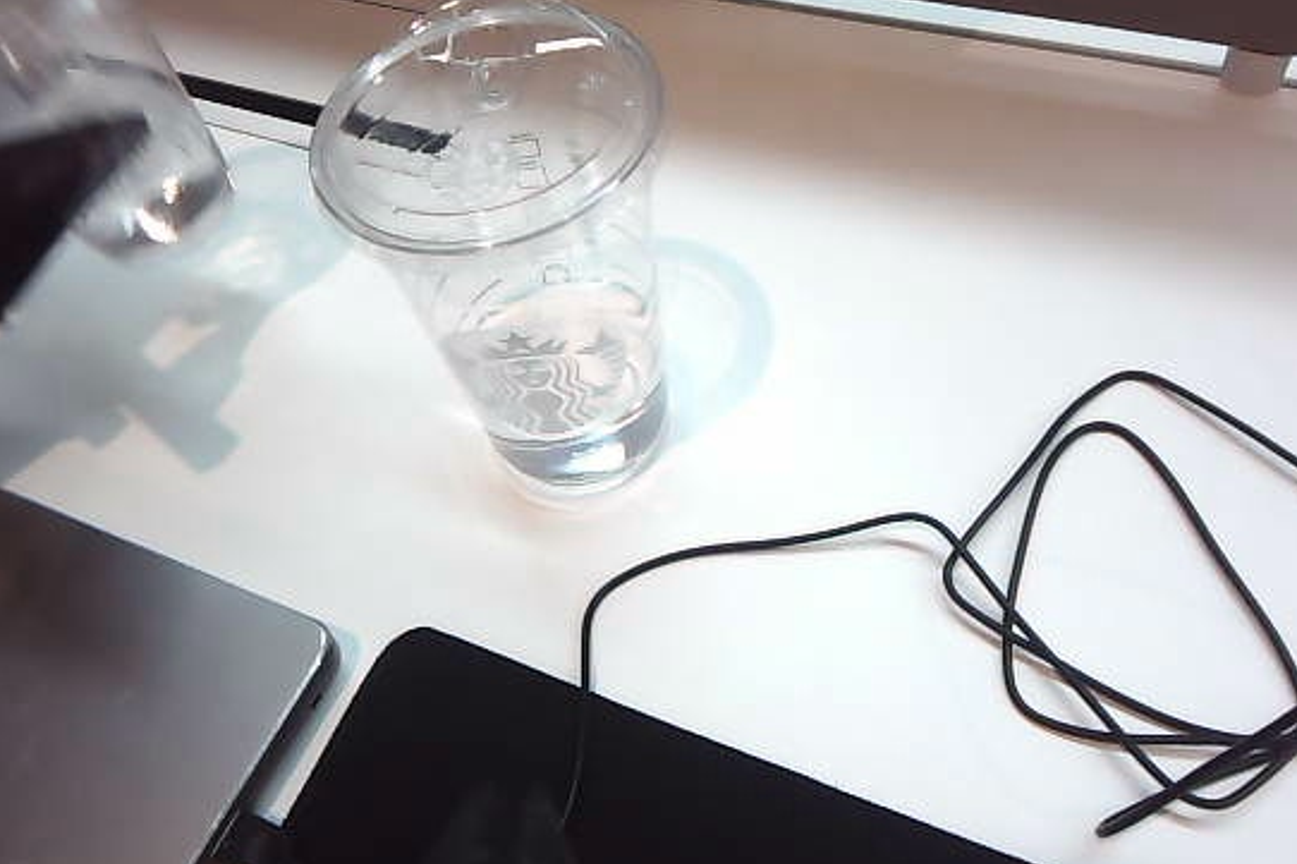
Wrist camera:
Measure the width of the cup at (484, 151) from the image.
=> Approx. 8.0 centimetres.
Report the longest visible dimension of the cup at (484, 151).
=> Approx. 13.7 centimetres.
